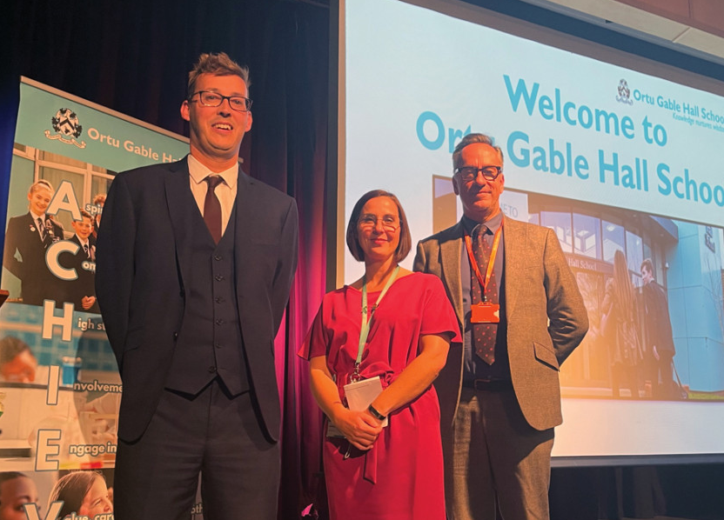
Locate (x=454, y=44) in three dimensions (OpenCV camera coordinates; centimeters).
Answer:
(48, -111, 392)

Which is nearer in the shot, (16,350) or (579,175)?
(16,350)

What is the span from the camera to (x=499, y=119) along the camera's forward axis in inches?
155

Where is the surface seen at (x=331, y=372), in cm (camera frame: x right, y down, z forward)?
(-11, 41, 280)

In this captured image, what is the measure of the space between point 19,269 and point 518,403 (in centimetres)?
191

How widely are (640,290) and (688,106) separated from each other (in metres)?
1.27

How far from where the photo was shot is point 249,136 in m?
4.22

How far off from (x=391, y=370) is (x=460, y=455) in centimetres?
53

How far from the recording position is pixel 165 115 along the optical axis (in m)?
4.08

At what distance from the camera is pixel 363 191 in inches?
137

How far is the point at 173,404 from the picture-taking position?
2325mm

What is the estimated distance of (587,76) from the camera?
4.31 metres

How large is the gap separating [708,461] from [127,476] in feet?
10.6

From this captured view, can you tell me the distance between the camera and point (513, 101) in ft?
13.2

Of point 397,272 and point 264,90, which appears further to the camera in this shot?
point 264,90

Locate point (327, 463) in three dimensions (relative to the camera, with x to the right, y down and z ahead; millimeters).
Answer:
(-122, 726, 2733)

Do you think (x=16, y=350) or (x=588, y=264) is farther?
(x=588, y=264)

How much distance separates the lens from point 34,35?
12.3 ft

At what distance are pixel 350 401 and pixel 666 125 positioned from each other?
9.47 ft

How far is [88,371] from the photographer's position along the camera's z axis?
9.33ft

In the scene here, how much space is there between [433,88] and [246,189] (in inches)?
58.7
